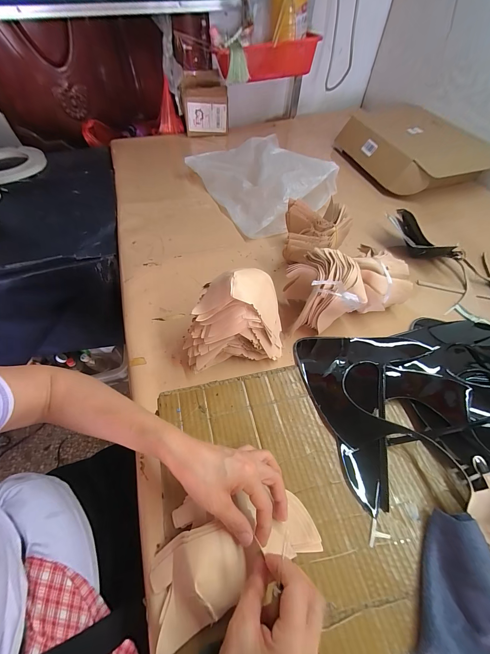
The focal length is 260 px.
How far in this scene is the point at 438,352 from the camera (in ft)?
1.38

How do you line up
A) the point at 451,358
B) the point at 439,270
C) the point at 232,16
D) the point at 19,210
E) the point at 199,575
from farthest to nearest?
the point at 232,16 → the point at 19,210 → the point at 439,270 → the point at 451,358 → the point at 199,575

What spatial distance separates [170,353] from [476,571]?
0.45 meters

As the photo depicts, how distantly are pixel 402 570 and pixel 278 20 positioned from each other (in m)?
1.19

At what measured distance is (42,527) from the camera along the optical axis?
10.89 inches

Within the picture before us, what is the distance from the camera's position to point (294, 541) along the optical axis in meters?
0.28

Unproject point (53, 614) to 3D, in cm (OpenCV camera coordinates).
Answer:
(-18.7, 28.1, 23.5)

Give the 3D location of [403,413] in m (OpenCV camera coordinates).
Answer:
(0.237, 0.132, 0.384)

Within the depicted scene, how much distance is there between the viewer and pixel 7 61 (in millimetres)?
942

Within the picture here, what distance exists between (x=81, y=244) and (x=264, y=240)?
1.426ft

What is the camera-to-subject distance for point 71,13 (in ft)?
2.47

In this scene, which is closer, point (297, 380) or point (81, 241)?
point (297, 380)

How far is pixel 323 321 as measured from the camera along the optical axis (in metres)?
0.45

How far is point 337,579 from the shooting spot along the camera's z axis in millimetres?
268

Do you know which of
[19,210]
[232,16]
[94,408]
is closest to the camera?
[94,408]

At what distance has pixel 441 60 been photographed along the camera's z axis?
868 mm

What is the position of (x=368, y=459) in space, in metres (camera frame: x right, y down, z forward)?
(0.163, 0.179, 0.336)

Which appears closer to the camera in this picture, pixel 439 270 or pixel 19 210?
pixel 439 270

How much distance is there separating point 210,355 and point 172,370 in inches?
2.98

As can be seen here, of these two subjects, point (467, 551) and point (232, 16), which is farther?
point (232, 16)

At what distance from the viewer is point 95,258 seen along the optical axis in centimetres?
60.8

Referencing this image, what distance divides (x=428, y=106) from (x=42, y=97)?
4.471 ft

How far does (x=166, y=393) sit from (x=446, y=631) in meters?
0.41
